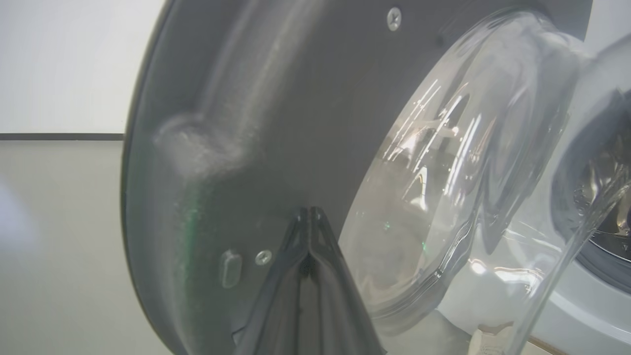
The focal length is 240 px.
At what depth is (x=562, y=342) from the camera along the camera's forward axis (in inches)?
15.00
